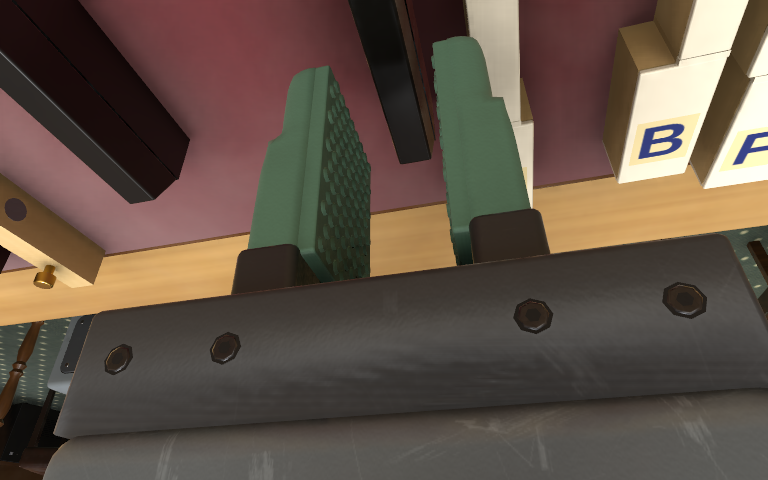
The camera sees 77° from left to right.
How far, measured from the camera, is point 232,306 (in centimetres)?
7.4

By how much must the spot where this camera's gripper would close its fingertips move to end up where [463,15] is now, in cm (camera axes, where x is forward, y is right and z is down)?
(1.9, 2.0, -3.4)

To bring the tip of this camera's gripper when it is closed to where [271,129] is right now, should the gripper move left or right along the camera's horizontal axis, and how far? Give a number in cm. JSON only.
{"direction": "left", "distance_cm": 4.6}

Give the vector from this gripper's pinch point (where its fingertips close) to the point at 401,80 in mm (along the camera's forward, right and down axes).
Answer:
(-3, 1, -8)

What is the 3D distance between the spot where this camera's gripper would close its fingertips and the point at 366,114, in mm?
53

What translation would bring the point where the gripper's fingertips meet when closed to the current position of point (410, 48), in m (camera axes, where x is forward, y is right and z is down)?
(-0.003, 0.003, -0.016)

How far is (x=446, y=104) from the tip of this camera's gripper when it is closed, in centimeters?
3.2

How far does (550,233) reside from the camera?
0.258 meters

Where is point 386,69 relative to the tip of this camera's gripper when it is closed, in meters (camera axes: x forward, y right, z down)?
(-0.006, -0.003, -0.010)

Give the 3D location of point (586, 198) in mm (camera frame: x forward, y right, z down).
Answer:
(233, 97, -20)

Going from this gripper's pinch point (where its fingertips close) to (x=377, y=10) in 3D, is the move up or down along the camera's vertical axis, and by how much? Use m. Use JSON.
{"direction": "up", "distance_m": 0.018}

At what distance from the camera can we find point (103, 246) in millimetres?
249

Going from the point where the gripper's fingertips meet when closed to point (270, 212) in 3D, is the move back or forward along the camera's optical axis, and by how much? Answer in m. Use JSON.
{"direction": "back", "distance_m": 0.036}

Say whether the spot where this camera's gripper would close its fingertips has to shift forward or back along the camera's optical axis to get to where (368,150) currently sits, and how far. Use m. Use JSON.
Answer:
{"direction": "forward", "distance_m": 0.066}

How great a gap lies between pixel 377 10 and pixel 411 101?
0.027 m

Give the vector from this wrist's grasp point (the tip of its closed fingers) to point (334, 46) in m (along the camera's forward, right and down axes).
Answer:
(0.027, -0.019, -0.028)

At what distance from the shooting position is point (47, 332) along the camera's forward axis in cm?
239.4

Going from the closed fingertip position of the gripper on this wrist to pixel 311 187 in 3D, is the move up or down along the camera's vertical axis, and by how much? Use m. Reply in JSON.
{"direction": "down", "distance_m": 0.023}
